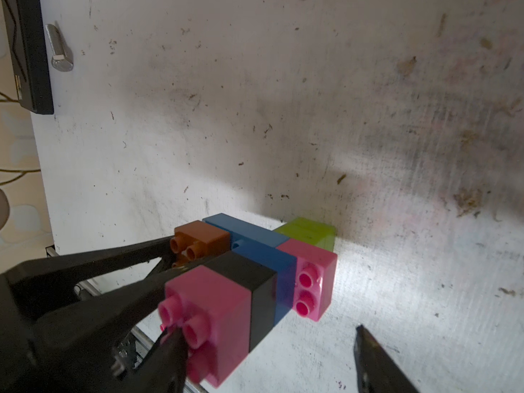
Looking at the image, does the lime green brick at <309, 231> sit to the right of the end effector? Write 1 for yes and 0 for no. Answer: 1
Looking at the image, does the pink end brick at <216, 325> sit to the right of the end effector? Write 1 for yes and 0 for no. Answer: 0
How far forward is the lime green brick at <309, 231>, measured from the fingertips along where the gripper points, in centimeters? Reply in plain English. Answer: Along the gripper's pointing direction, the lime green brick at <309, 231> lies ahead of the fingertips by 8.3cm.
